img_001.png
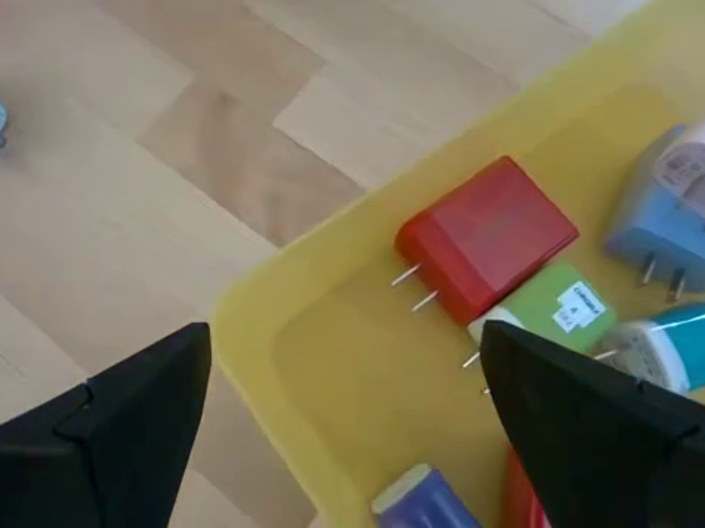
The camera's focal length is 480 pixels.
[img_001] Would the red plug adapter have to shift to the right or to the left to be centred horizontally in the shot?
Left

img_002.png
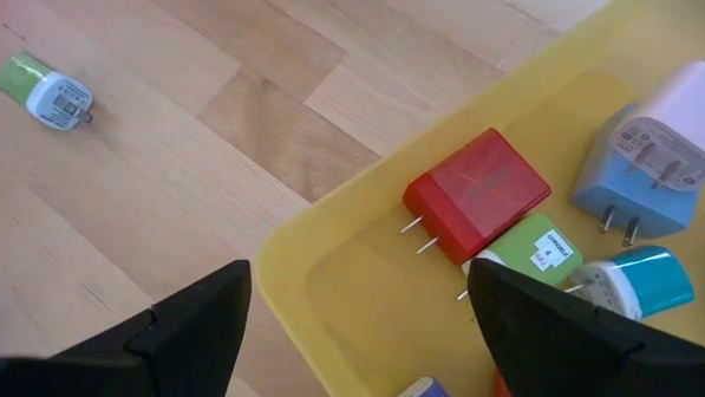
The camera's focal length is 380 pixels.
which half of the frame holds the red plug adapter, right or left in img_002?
Right

